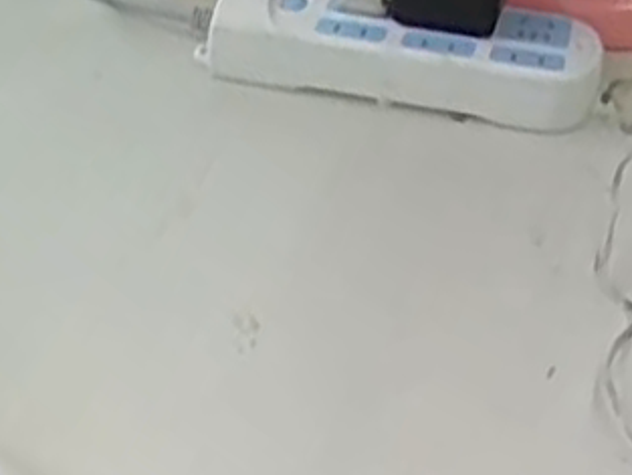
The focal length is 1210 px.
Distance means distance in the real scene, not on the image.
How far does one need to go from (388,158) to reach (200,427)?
18.1 centimetres

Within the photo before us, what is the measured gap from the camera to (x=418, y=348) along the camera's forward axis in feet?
1.424

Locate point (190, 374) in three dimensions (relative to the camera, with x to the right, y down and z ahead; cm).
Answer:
(-4.3, 4.7, 42.2)

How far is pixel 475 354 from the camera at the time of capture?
1.412 feet

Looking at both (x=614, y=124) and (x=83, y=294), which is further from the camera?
(x=614, y=124)

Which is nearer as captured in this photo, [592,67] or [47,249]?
[47,249]

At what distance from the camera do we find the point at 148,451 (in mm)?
393

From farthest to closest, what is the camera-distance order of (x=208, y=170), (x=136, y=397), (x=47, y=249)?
(x=208, y=170) → (x=47, y=249) → (x=136, y=397)

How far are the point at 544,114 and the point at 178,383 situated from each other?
23.1 cm

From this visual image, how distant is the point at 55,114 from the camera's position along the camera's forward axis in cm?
55.5

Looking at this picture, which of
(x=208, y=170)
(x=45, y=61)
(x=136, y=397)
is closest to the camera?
(x=136, y=397)

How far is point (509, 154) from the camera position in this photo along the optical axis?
54.3cm

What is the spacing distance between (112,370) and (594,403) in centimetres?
16.4

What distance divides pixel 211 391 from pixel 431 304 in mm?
91

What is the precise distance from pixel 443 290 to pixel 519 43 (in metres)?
0.164

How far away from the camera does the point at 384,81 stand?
0.564 metres

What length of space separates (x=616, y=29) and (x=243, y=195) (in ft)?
0.741

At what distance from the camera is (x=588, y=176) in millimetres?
528

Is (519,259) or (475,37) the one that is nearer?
(519,259)

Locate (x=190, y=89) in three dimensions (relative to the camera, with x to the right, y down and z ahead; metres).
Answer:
(-0.060, -0.070, 0.581)

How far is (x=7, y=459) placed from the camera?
0.379 metres

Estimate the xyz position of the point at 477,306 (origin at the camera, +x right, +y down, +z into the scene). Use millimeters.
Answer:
(60, 26, 452)

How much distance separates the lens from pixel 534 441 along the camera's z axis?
39.8 cm
